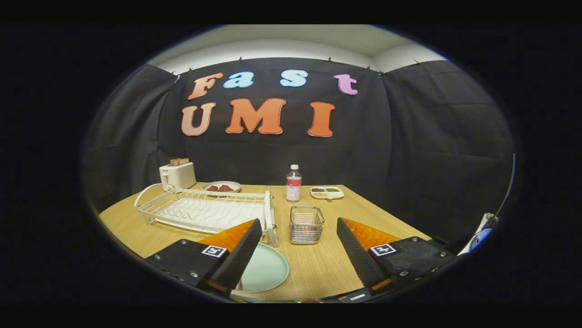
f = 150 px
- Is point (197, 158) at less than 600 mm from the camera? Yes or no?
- no
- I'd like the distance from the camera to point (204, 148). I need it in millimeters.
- It's roughly 830 mm from the lens.
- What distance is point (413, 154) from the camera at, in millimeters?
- That's 714 mm.
